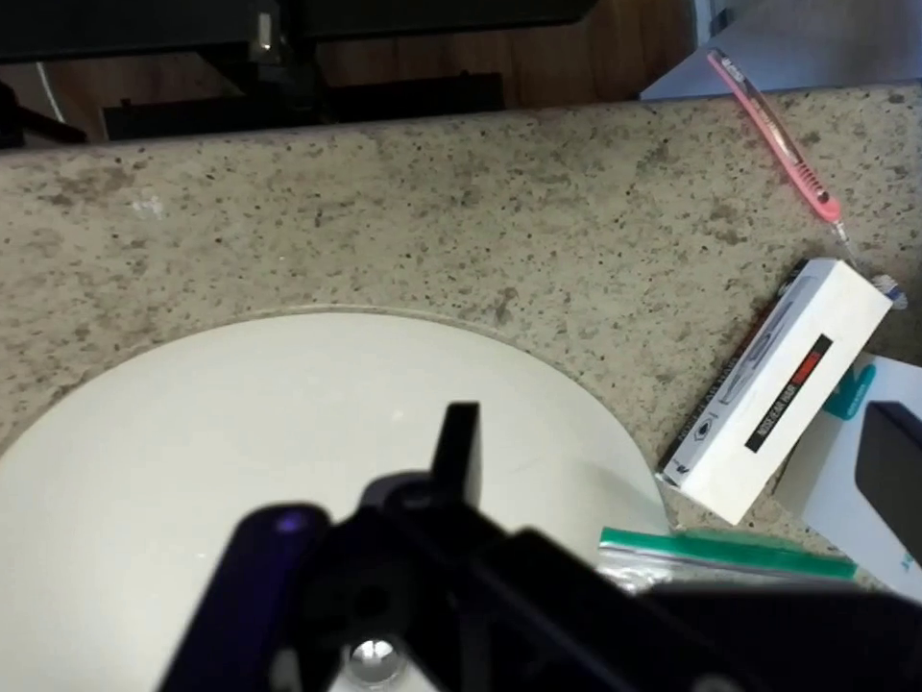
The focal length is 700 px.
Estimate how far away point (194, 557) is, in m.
0.41
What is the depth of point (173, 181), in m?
0.37
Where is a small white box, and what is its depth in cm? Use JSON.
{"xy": [775, 394], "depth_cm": 40.6}
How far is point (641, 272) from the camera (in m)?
0.42
